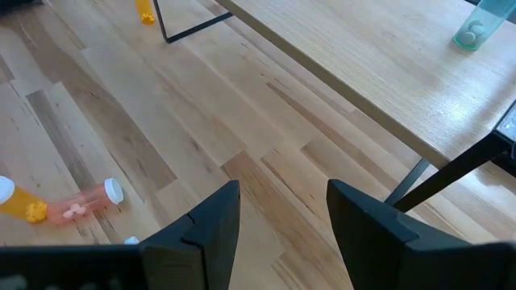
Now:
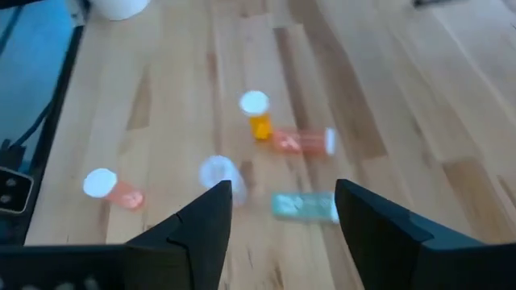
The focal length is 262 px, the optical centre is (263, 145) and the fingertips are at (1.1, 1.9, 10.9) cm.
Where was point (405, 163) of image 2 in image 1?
[193, 178]
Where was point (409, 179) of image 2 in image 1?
[199, 190]
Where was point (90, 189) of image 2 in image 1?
out of view
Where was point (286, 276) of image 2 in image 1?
out of view
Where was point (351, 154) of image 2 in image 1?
[143, 191]
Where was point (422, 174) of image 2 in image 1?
[208, 181]
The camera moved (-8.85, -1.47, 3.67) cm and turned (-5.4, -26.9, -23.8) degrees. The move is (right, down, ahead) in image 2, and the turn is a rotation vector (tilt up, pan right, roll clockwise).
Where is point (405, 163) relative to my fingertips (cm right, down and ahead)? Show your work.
In image 1: (193, 178)
Lens distortion: small
Without the rotation = (193, 178) rotated by (5.4, 26.9, 23.8) degrees = (313, 148)
Parallax in x = 313 - 405 = -92 px
Pixels from centre = 313 - 263 = 50 px
Depth = (focal length * move right - pixels from centre * move ahead) / parallax = (262 * (-8.85) - 50 * 3.67) / (-92) = (-2318.7 - 183.5) / (-92) = -2502.2 / (-92) = 27.2 cm
Right of the camera ≈ 14.9 cm
Down from the camera ≈ 2.0 cm
From the fingertips = (right, down, depth) - fingertips = (14.9, 2.0, 27.2) - (1.1, 1.9, 10.9) = (13.8, 0.1, 16.3) cm
Between the fingers? no
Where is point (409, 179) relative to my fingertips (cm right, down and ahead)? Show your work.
In image 1: (199, 190)
Lens distortion: small
Without the rotation = (199, 190) rotated by (5.4, 26.9, 23.8) degrees = (313, 161)
Parallax in x = 313 - 409 = -96 px
Pixels from centre = 313 - 263 = 50 px
Depth = (focal length * move right - pixels from centre * move ahead) / parallax = (262 * (-8.85) - 50 * 3.67) / (-96) = (-2318.7 - 183.5) / (-96) = -2502.2 / (-96) = 26.1 cm
Right of the camera = (x - centre x) * depth / focal length = (409 - 263) * 26.1 / 262 = 14.5 cm
Down from the camera = (y - centre y) * depth / focal length = (179 - 145) * 26.1 / 262 = 3.4 cm
From the fingertips = (right, down, depth) - fingertips = (14.5, 3.4, 26.1) - (1.1, 1.9, 10.9) = (13.4, 1.5, 15.2) cm
Between the fingers? no
